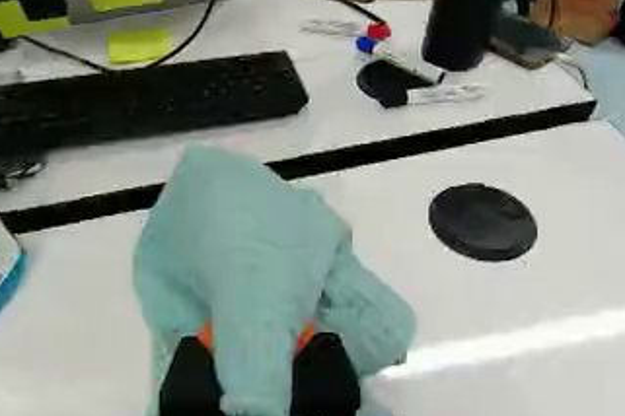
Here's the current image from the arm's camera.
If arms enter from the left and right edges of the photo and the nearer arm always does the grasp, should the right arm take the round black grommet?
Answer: Yes
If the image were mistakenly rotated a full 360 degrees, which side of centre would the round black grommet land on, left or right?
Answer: Right
